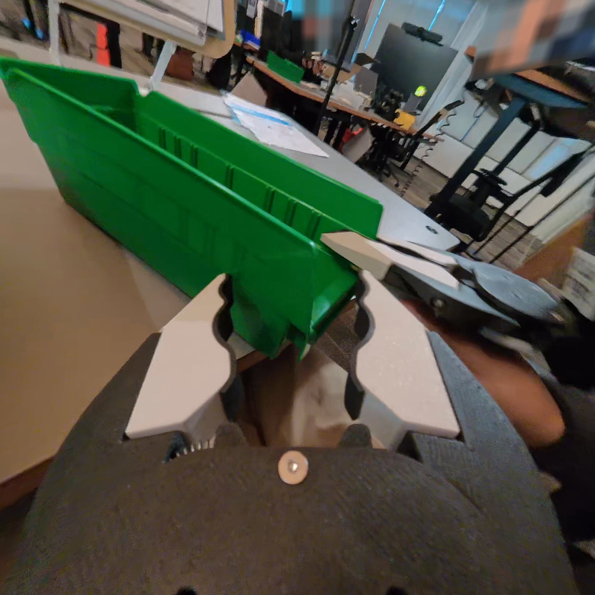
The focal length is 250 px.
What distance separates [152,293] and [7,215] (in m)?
0.14

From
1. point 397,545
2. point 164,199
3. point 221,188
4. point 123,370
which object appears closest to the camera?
point 397,545

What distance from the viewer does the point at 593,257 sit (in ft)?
0.44

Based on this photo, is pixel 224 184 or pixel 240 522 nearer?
pixel 240 522

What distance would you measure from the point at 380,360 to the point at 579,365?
150 millimetres

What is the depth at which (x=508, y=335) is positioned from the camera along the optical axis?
0.14m

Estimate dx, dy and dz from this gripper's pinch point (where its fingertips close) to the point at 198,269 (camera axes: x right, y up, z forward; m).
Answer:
(-0.067, 0.004, 0.016)

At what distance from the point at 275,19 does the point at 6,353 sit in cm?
363.8

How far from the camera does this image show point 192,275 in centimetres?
18.0

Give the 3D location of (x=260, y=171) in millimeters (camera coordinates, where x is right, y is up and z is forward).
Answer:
(-32, 107, 211)

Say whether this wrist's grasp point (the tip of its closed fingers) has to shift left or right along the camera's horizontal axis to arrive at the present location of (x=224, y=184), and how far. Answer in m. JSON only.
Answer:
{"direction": "left", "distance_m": 0.066}

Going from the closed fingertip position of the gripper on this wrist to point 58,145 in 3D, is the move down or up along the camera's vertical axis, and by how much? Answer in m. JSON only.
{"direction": "up", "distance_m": 0.096}

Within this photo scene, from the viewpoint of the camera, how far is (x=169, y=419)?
0.205 feet

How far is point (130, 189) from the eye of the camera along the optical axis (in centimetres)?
16.4

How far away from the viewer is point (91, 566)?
0.04 meters

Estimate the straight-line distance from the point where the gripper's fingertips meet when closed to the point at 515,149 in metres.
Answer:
2.84

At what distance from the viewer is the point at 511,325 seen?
0.13 meters

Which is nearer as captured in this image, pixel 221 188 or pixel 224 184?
pixel 221 188

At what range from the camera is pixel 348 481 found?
0.158 ft

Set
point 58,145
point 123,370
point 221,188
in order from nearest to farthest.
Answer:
point 123,370 → point 221,188 → point 58,145

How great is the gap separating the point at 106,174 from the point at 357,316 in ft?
0.62

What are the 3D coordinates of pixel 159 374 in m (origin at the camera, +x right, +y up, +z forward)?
(-0.041, -0.023, 0.074)

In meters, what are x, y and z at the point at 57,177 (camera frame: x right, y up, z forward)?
(-0.203, 0.101, 0.211)

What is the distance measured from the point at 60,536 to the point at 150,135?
0.995 ft

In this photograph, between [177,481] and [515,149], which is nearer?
[177,481]

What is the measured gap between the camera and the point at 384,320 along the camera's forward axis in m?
0.10

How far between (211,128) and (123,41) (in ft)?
18.62
